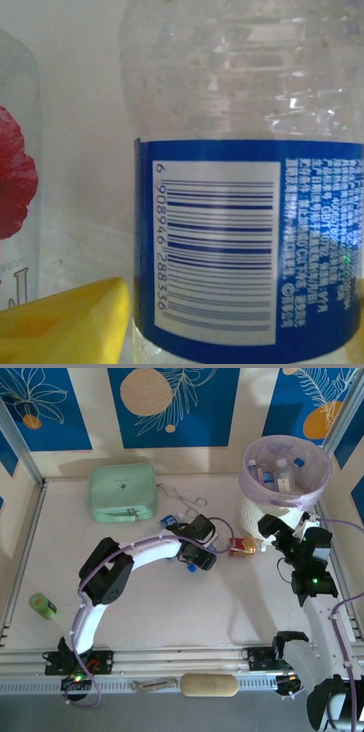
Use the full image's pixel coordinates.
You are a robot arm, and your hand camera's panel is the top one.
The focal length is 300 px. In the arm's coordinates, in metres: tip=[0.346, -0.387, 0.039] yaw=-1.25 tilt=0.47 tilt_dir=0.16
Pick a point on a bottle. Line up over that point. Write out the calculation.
Bottle: at (249, 227)
Where the gripper would land: (231, 292)
Error right in the image ≈ 0.000 m
Error up in the image ≈ 0.026 m
Image right, in the arm's axes = (cos(yaw), sin(yaw)) = (cos(-1.25), sin(-1.25)) = (0.315, -0.949)
Image up, in the arm's axes = (-sin(yaw), cos(yaw)) = (0.949, 0.315)
Move = error right * image right + error up * image up = 0.000 * (0.315, -0.949) + 0.026 * (0.949, 0.315) = (0.025, 0.008) m
Target = tip + move = (0.346, -0.387) + (0.025, 0.008) = (0.371, -0.379) m
Length of the move = sqrt(0.025^2 + 0.008^2) = 0.026 m
Lined up already (within 0.02 m)? 0.026 >= 0.02, so no
